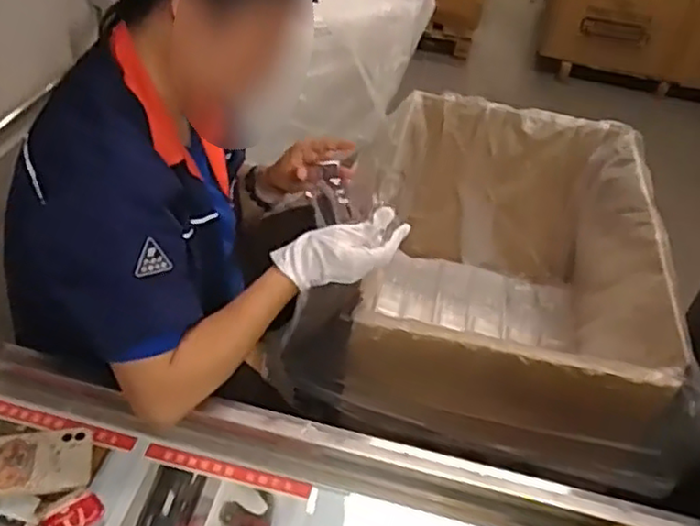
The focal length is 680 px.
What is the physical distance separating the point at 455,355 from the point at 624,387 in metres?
0.20

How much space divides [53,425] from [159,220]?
30.1 centimetres

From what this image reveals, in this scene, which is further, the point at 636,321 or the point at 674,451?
the point at 636,321

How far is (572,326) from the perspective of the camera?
1.35m

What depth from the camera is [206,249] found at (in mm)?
872

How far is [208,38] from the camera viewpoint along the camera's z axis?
0.75 m

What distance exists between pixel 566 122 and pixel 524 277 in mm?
357

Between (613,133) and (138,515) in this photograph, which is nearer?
(138,515)

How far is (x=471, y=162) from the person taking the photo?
1.31m

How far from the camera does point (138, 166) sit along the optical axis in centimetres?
73.4

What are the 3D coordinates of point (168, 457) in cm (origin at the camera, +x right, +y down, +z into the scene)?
(-21.4, 22.9, 79.7)

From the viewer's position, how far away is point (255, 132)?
96.4 cm

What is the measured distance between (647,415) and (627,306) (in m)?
0.21

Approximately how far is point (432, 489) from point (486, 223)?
66.9 centimetres

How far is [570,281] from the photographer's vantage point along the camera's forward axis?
1.45m

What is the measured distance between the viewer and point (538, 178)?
1.29 metres

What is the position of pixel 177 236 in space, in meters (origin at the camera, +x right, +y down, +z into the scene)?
(-0.192, -0.029, 0.748)

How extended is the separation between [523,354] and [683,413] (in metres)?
0.20

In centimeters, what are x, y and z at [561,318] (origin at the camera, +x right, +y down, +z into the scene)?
(42.1, 11.0, 136.8)

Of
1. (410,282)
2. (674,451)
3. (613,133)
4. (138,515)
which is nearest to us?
(138,515)

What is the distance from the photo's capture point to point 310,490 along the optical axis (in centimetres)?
78.4

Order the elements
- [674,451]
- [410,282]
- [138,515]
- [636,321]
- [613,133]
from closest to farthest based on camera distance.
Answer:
1. [138,515]
2. [674,451]
3. [636,321]
4. [613,133]
5. [410,282]

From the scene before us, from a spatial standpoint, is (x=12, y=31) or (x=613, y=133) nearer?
(x=613, y=133)
